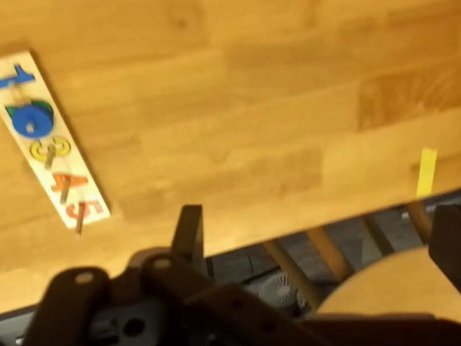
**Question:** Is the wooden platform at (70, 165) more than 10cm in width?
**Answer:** no

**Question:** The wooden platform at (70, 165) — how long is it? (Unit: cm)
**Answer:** 21.3

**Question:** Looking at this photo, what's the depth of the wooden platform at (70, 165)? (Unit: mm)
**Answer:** 479

